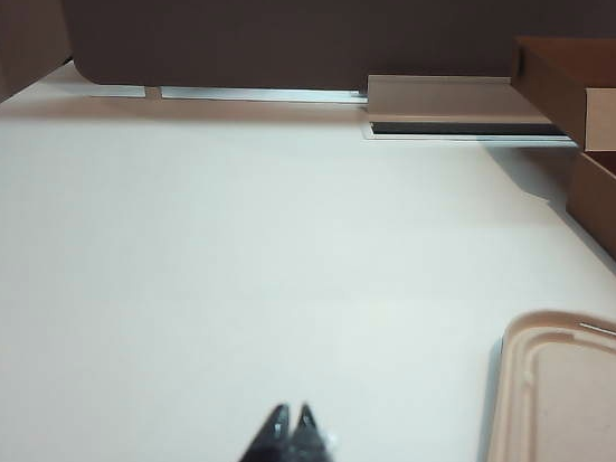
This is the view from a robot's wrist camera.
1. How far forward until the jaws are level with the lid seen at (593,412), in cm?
13.4 cm
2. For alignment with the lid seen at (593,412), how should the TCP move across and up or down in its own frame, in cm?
right: 14.8 cm, down: 15.3 cm
